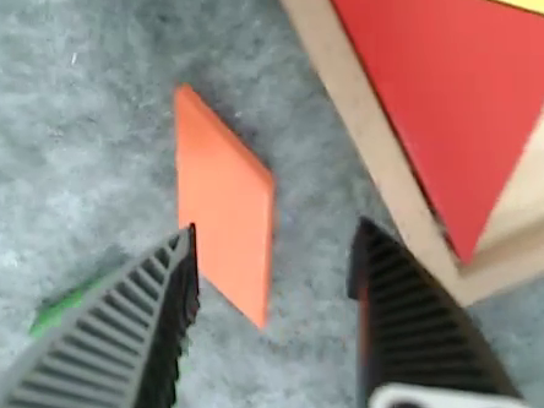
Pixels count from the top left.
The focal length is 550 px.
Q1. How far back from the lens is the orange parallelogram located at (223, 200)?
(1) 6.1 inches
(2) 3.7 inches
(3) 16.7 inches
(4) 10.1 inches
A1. (1) 6.1 inches

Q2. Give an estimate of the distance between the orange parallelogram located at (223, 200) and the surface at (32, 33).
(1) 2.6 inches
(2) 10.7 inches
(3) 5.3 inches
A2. (1) 2.6 inches

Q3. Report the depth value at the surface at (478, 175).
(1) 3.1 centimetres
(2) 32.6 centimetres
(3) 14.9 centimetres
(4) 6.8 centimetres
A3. (3) 14.9 centimetres

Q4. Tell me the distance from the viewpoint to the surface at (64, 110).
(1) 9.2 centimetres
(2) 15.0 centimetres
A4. (2) 15.0 centimetres

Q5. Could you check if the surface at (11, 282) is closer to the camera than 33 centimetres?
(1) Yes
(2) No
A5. (1) Yes

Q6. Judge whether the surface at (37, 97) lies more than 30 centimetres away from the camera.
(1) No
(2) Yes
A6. (1) No

